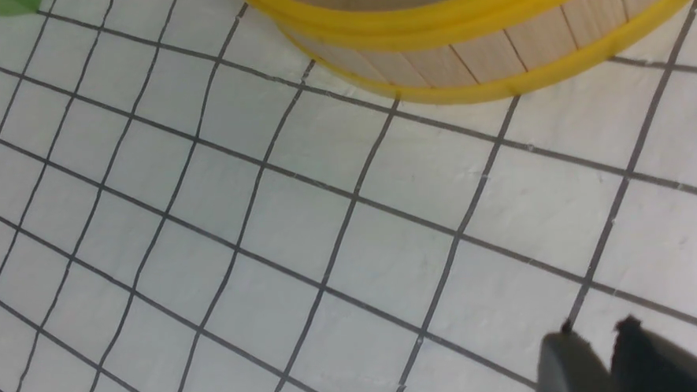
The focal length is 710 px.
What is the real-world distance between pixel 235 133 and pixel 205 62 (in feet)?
0.151

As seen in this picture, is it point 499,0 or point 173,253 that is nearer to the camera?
point 499,0

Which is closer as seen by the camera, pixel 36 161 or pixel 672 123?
pixel 672 123

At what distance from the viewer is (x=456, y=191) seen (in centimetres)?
28.3

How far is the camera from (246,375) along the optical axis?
305 mm

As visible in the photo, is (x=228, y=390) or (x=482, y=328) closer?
(x=482, y=328)

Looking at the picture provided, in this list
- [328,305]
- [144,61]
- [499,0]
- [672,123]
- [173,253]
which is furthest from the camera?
[144,61]

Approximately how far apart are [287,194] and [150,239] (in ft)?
0.262

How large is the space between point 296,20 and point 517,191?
103 mm

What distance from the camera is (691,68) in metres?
0.255

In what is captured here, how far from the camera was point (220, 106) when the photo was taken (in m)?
0.348

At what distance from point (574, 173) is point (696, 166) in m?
0.039

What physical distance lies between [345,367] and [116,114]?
19.1cm

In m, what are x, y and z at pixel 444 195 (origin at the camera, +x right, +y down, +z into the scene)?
(0.038, 0.000, 0.285)

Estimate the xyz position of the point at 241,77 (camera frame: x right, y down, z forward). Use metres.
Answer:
(-0.052, -0.057, 0.346)

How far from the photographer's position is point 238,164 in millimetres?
334

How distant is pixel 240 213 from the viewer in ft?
1.073

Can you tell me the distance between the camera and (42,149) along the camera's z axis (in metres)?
0.401

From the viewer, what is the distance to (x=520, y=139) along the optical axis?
27.7 centimetres

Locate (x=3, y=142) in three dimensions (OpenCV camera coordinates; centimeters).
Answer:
(-20.5, -3.2, 41.9)

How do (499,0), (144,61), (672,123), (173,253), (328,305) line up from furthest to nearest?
(144,61), (173,253), (328,305), (672,123), (499,0)

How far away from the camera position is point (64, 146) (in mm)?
393

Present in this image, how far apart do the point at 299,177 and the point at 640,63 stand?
14.3cm
